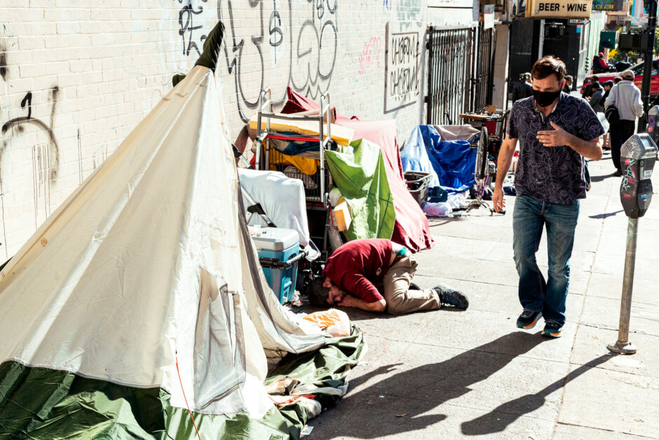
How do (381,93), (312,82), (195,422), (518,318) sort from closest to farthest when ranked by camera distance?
(195,422)
(518,318)
(312,82)
(381,93)

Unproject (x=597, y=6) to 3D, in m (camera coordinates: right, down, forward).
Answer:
(15.57, -12.36, 43.61)

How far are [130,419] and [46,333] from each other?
615mm

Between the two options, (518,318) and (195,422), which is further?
(518,318)

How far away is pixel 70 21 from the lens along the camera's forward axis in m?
5.39

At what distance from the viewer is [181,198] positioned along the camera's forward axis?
4.07 metres

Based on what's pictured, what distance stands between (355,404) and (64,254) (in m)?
1.97

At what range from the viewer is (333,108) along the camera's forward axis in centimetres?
796

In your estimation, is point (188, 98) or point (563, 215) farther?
point (563, 215)

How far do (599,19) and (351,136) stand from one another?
52865 millimetres

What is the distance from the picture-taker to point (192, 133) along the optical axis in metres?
4.21

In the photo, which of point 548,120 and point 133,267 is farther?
point 548,120

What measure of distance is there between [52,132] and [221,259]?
1.91m

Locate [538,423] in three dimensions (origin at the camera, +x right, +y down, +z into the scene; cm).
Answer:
(123, 120, 448)

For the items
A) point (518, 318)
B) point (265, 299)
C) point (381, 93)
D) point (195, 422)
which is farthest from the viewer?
point (381, 93)

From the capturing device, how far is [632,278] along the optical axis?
5.58 m

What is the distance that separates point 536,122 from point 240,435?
3115 millimetres

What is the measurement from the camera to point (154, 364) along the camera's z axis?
3.74 m

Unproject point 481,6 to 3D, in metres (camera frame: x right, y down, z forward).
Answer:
(3.78, -5.28, 18.69)

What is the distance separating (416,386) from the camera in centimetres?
501

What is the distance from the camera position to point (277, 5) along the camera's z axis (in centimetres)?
846

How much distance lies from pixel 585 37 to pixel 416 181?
1505 inches

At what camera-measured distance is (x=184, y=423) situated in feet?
12.2
